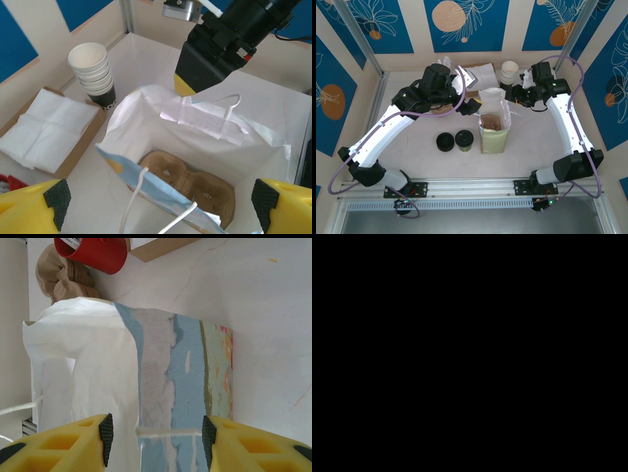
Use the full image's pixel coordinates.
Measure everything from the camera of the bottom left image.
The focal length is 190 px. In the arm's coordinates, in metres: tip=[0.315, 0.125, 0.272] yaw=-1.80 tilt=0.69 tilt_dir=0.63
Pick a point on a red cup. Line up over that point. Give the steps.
Red cup: pixel (93, 252)
Going straight down, the gripper lands at: (240, 371)
Gap right in the image ≈ -0.255 m
Gap up in the image ≈ 0.221 m
Image right, in the arm's axes = (cos(yaw), sin(yaw)) = (cos(-1.80), sin(-1.80)) = (-0.227, -0.974)
Image up, in the arm's axes = (-sin(yaw), cos(yaw)) = (0.974, -0.227)
Move = gap right × image right + gap up × image up = -0.255 × (-0.227, -0.974) + 0.221 × (0.974, -0.227) = (0.273, 0.198) m
Target = tip + move = (0.315, 0.125) + (0.273, 0.198) = (0.588, 0.323) m
Distance to move = √(0.273² + 0.198²) = 0.337 m
Lined up before moving (within 0.02 m)? 0.337 ≥ 0.02, so no
